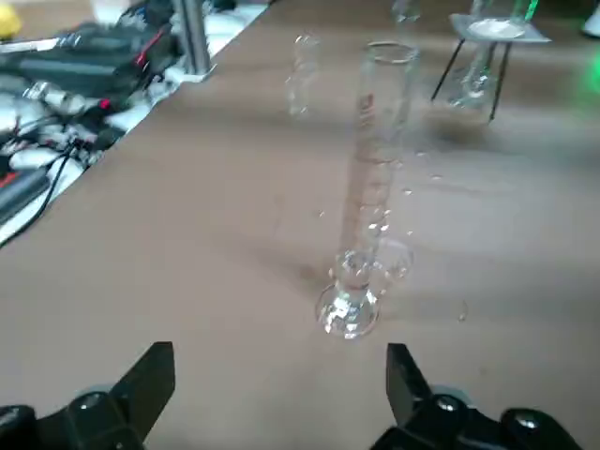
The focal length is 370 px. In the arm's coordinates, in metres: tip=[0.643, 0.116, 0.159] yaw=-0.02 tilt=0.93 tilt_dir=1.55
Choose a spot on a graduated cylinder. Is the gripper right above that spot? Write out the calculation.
Graduated cylinder: pixel (380, 142)
Spot straight below the gripper: below the picture
Offset right in the picture ≈ 0.055 m
Offset up in the picture ≈ 0.120 m
Picture right, in the arm's axes = (cos(yaw), sin(yaw)) = (cos(-0.02), sin(-0.02)) = (1.000, -0.020)
Picture up, in the arm's axes = (-sin(yaw), cos(yaw)) = (0.020, 1.000)
Move = offset right × picture right + offset up × picture up = 0.055 × (1.000, -0.020) + 0.120 × (0.020, 1.000) = (0.057, 0.119) m
Goal = tip + move = (0.643, 0.116) + (0.057, 0.119) = (0.700, 0.235) m
Distance to move = √(0.057² + 0.119²) = 0.132 m
Lined up (within 0.02 m)? 0.132 ≥ 0.02, so no
